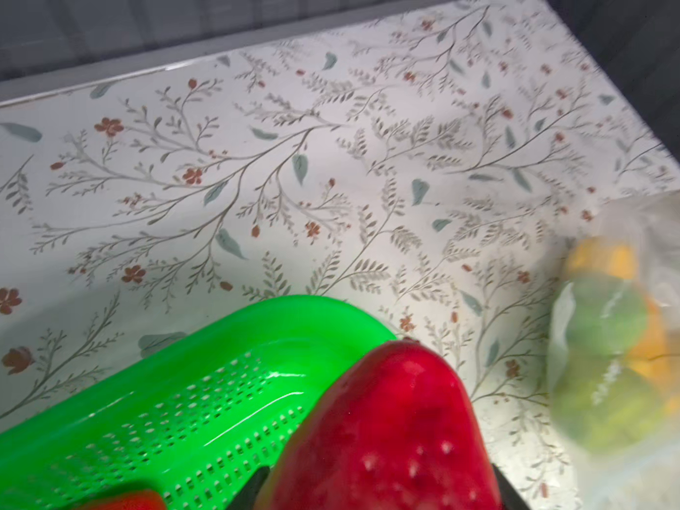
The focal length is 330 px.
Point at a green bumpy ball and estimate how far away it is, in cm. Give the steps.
Position in the image: (606, 405)
Endpoints: (578, 444), (631, 369)
Size in the image = √((631 - 578)² + (444 - 369)²) = 92 px
True size ≈ 5.9 cm
Depth = focal length × true size / size in the image = 330 × 5.9 / 92 = 21.2 cm
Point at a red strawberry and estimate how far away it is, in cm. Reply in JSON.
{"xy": [377, 509], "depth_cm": 6.2}
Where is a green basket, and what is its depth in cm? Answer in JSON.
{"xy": [194, 418], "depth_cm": 19.4}
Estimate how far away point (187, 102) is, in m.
0.298
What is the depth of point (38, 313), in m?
0.223
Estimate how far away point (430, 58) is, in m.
0.398
